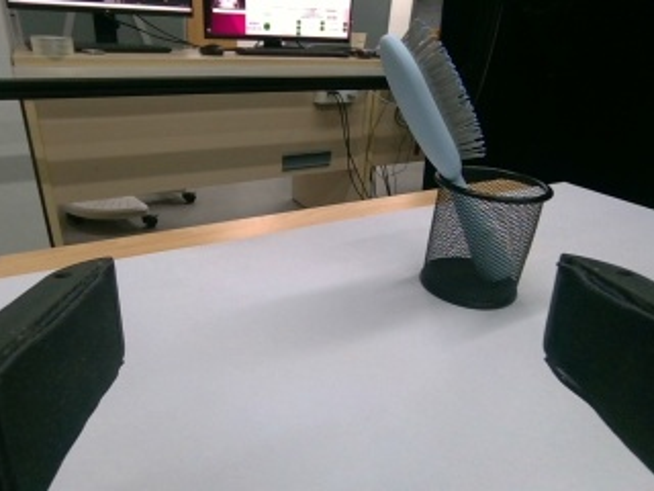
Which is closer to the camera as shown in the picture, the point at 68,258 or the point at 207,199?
the point at 68,258

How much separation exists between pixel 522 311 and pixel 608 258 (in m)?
0.18

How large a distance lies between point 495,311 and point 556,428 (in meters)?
0.12

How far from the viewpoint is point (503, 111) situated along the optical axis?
156.4 cm

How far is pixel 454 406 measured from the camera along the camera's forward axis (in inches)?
10.85

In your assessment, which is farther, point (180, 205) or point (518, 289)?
point (180, 205)

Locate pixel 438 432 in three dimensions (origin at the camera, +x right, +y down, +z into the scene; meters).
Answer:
(0.062, 0.105, 0.256)

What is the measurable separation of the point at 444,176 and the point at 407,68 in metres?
0.09

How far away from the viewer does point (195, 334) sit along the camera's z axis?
31.6 centimetres

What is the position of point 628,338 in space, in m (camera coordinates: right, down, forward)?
(0.049, 0.015, 0.077)

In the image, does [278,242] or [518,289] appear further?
[278,242]

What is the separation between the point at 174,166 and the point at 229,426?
1.32 m

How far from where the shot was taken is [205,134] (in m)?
1.44

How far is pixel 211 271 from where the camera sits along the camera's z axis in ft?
1.31

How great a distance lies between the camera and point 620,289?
0.264 feet

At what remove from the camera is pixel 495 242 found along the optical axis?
35.4 cm

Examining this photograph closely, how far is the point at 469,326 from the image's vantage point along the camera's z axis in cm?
35.6
